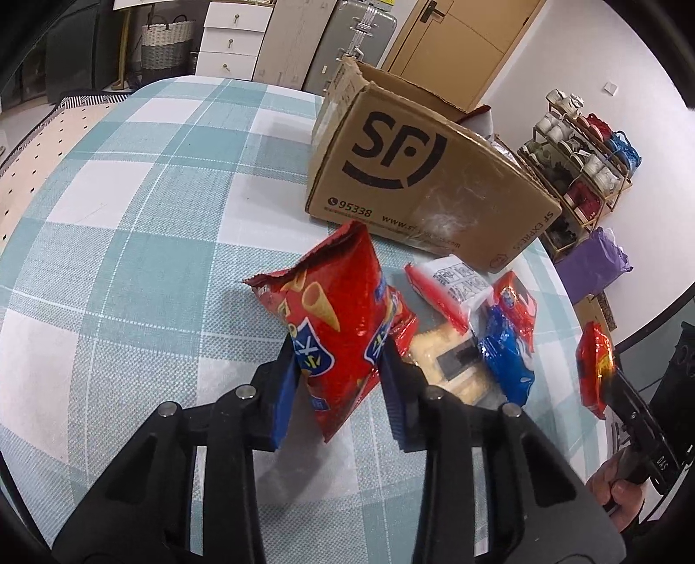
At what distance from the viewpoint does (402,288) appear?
0.657ft

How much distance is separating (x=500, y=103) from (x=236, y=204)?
8.590 feet

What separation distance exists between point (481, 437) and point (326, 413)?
0.068 m

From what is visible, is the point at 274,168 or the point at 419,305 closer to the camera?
the point at 419,305

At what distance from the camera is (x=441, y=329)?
0.558ft

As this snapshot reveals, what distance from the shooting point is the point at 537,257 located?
0.370m

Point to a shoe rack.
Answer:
(577, 161)

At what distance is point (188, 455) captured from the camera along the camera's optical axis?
0.185 feet

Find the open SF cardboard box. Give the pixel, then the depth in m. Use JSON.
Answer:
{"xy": [429, 182], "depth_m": 0.179}

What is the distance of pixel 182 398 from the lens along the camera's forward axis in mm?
104

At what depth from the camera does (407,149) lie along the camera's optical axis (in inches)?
6.18

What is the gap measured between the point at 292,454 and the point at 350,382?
53 millimetres

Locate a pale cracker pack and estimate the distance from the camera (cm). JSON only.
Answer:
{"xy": [447, 360], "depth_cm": 15.6}

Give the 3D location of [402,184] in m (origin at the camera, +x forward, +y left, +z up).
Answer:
(0.180, -0.045, 0.065)

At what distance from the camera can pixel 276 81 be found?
1258mm

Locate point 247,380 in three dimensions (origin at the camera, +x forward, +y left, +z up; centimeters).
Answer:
(12.4, 4.7, -5.4)

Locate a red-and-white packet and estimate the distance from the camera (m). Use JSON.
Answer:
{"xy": [451, 282], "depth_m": 0.182}

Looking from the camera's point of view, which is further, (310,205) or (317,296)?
(310,205)

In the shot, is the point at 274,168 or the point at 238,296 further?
the point at 274,168

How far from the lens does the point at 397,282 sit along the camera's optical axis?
20.2 centimetres

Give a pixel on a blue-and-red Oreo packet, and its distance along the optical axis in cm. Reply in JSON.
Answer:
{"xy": [508, 347], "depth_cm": 16.4}
